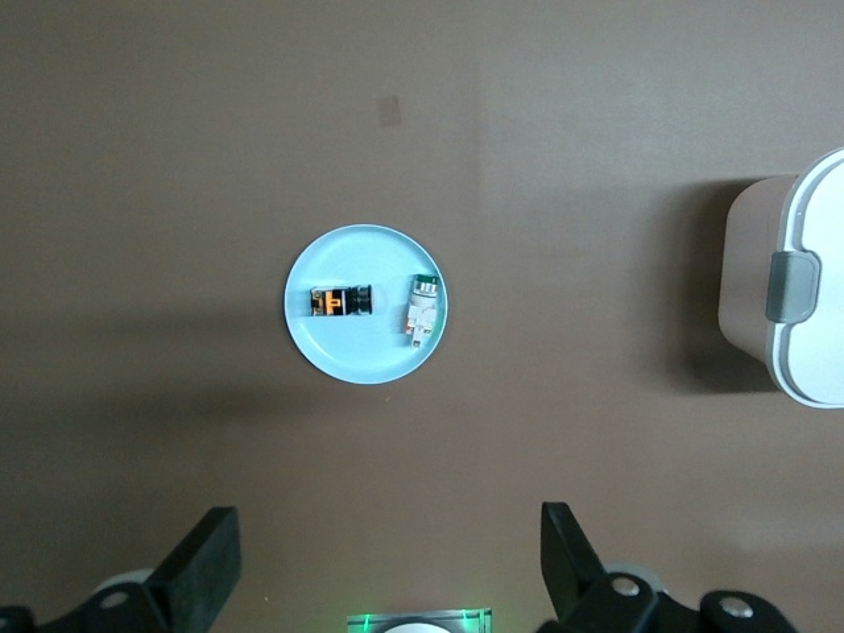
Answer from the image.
[INFO] tool tip to the component at (330, 302) along axis: 0.405 metres
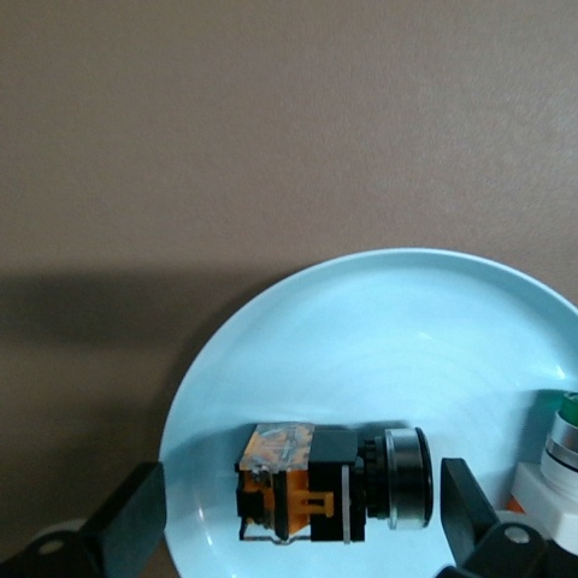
[INFO] tool tip to the plate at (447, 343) along axis: 0.021 metres
